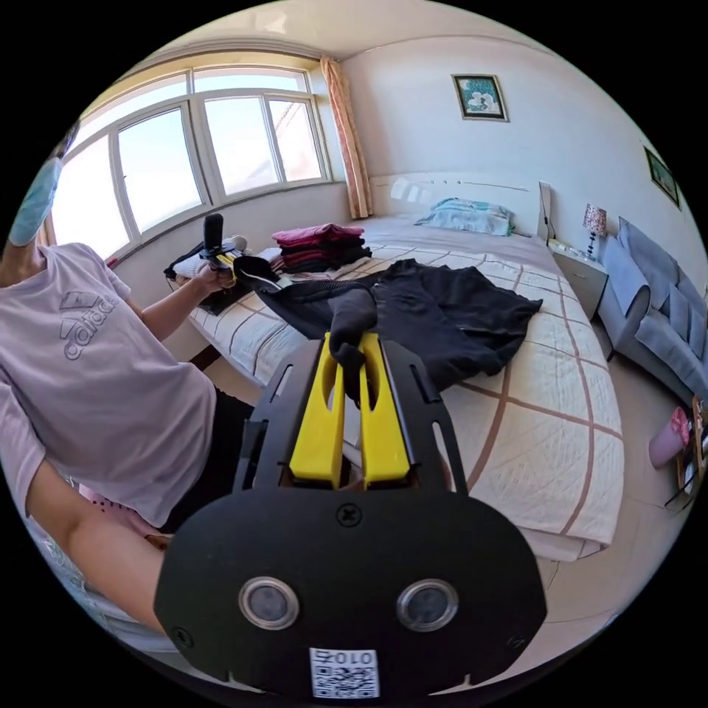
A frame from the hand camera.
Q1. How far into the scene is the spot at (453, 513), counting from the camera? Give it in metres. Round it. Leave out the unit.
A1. 0.04

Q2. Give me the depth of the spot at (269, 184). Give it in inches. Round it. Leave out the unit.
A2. 58

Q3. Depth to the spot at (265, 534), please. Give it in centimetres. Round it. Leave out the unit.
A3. 4

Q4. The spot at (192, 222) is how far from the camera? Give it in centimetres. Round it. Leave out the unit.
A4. 105

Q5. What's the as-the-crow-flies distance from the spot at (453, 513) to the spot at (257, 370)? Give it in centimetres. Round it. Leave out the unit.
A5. 60

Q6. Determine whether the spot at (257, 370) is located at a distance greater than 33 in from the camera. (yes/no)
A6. No.

